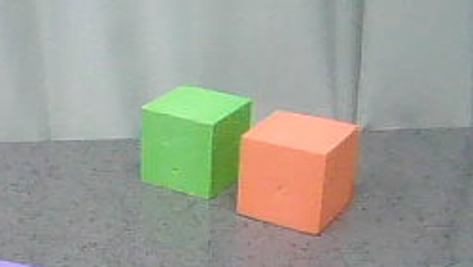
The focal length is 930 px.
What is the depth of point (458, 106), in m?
0.784
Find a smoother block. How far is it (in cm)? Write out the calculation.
Location: (297, 158)
Edges: (240, 163), (352, 180)
Span in pixels = sqrt((352 - 240)^2 + (180 - 163)^2) = 113 px
Physical span ≈ 8.1 cm
Depth = focal length * physical span / span in pixels = 930 * 8.1 / 113 = 66.7 cm
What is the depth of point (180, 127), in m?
0.669
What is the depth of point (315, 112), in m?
0.786
